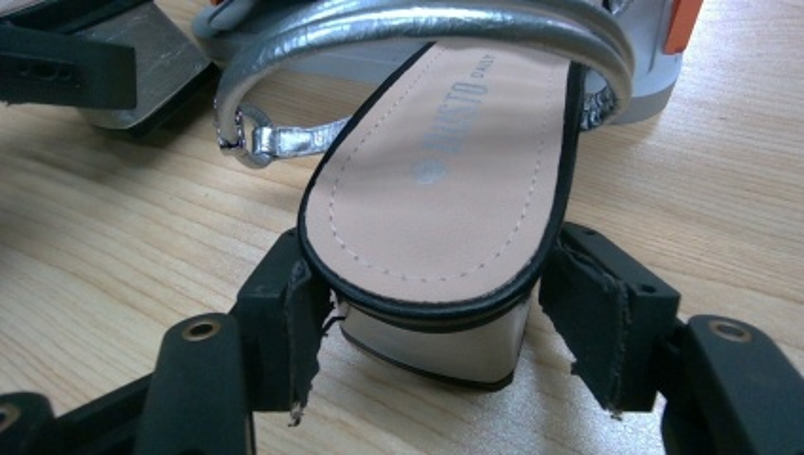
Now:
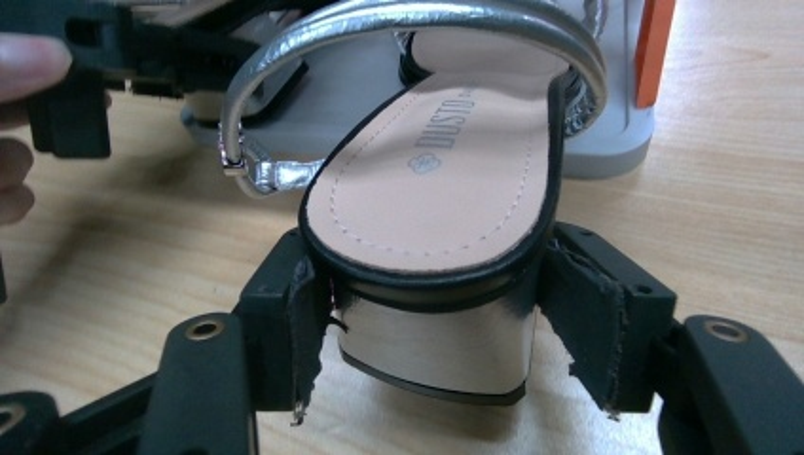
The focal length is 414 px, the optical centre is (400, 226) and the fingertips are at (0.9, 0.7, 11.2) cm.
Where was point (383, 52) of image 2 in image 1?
out of view
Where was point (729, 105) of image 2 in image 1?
[766, 61]
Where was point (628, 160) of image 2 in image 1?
[645, 107]
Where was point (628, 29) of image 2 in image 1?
out of view
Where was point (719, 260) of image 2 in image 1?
[722, 215]
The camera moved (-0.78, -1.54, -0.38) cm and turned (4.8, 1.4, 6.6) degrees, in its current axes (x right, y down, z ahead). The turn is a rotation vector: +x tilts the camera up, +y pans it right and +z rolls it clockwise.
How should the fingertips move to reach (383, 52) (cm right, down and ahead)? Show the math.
In image 1: out of view, so can't triangulate
Depth by eye ~ 24.1 cm
Right of the camera = (x - centre x) * depth / focal length = (383 - 400) * 24.1 / 414 = -1.0 cm
Down from the camera = (y - centre y) * depth / focal length = (52 - 226) * 24.1 / 414 = -10.1 cm
Offset = (right, down, depth) - fingertips = (-1.0, -10.1, 24.1) - (0.9, 0.7, 11.2) = (-1.9, -10.8, 12.9) cm
Is that point where the fingertips would close? no
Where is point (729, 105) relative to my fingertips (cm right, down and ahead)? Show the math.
In image 1: (766, 61)
Lens distortion: small
Without the rotation = (766, 61) rotated by (-4.8, -1.4, -6.6) degrees = (719, 65)
Shift in y = 65 - 105 = -40 px
Pixels from centre = 65 - 226 = -161 px
Depth = (focal length * move down - pixels from centre * move ahead) / shift = (414 * (-1.54) - (-161) * (-0.38)) / (-40) = (-637.56 - 61.18) / (-40) = -698.74 / (-40) = 17.5 cm
Right of the camera = (x - centre x) * depth / focal length = (729 - 400) * 17.5 / 414 = 13.9 cm
Down from the camera = (y - centre y) * depth / focal length = (105 - 226) * 17.5 / 414 = -5.1 cm
Offset = (right, down, depth) - fingertips = (13.9, -5.1, 17.5) - (0.9, 0.7, 11.2) = (13.0, -5.8, 6.3) cm
Is that point where the fingertips would close? no
